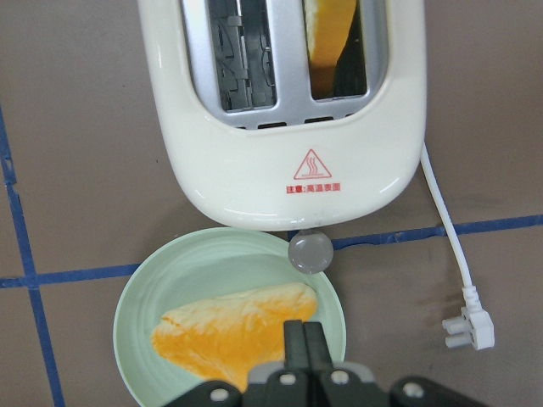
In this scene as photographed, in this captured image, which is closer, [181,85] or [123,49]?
[181,85]

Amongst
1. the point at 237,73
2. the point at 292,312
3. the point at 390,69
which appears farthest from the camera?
the point at 292,312

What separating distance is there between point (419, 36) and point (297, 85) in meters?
0.059

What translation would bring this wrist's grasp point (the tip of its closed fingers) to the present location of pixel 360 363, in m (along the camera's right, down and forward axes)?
(0.068, 0.092, 0.208)

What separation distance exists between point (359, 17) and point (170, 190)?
8.76 inches

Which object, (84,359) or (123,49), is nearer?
(123,49)

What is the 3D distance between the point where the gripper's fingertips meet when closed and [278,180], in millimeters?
74

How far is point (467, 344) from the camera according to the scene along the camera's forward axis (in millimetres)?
365

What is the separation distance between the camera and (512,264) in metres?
0.355

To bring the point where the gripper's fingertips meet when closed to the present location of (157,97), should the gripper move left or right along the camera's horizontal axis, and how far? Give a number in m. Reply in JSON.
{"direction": "left", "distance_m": 0.066}

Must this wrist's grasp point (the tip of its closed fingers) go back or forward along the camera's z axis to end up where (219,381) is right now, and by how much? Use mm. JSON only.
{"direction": "back", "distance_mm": 52}

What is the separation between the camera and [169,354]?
331mm

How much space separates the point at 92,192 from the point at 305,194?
236 millimetres

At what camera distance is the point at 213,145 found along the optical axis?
0.182m

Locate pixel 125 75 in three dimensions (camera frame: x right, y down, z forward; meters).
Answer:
(-0.127, -0.106, 0.330)

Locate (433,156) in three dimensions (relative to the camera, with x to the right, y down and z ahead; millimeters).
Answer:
(137, -39, 342)

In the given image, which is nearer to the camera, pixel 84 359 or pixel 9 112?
pixel 9 112

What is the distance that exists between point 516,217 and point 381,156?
0.237m

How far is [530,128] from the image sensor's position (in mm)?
338

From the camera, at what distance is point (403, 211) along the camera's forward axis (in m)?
0.348

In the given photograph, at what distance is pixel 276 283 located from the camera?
348 millimetres

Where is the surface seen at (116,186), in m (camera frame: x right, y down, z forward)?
(-0.139, -0.013, 0.343)

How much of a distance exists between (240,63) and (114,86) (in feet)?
0.490

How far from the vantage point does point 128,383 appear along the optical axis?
1.112 feet

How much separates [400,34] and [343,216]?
0.284ft

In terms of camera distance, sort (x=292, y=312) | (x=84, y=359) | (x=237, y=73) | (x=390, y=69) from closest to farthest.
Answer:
(x=390, y=69)
(x=237, y=73)
(x=292, y=312)
(x=84, y=359)

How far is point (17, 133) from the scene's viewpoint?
1.101 ft
